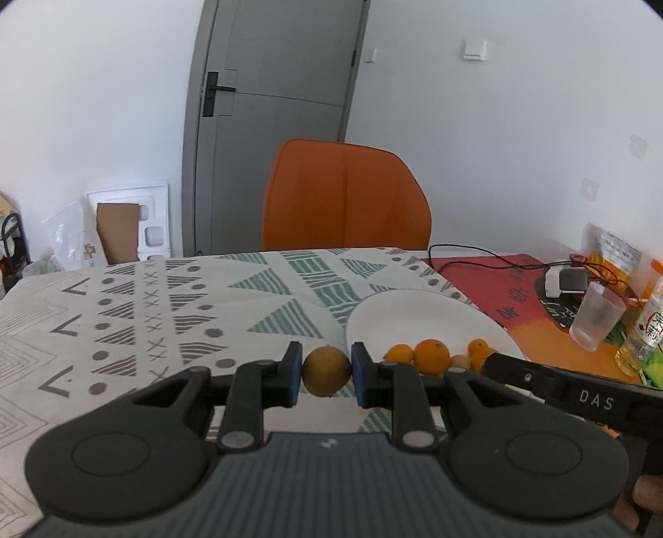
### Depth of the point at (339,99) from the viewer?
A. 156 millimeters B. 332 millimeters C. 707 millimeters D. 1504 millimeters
D. 1504 millimeters

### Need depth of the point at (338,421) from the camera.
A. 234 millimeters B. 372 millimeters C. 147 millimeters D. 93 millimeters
A. 234 millimeters

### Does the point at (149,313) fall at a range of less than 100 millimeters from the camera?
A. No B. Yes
A. No

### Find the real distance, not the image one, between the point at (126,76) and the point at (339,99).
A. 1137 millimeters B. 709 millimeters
A. 1137 millimeters

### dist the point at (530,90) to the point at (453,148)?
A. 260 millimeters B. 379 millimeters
B. 379 millimeters

